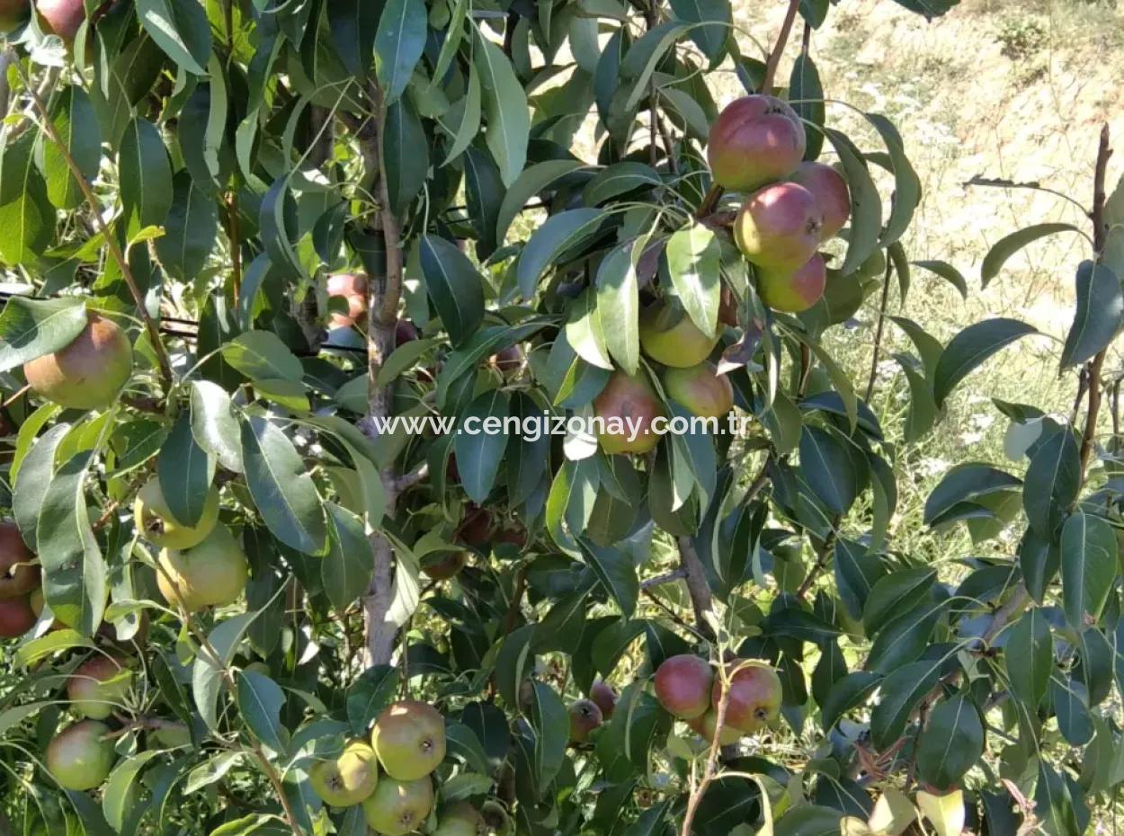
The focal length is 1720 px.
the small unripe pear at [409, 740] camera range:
1.25 metres
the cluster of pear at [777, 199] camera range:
1.06 metres
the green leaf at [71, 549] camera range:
1.11 metres
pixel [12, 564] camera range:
1.23 metres
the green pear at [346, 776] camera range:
1.24 metres
